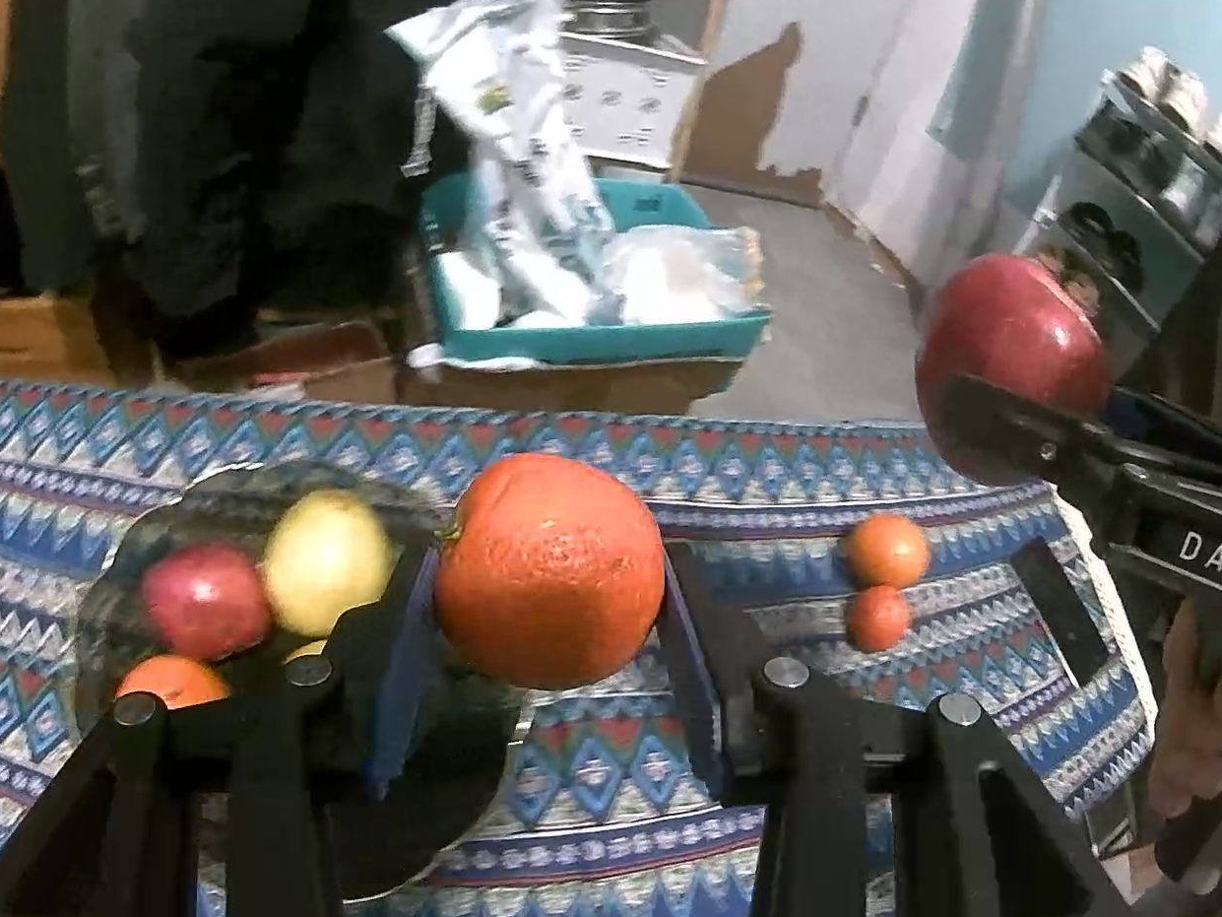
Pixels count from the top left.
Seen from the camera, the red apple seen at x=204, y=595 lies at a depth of 10 in.
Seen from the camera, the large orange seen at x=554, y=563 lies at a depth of 4 in.
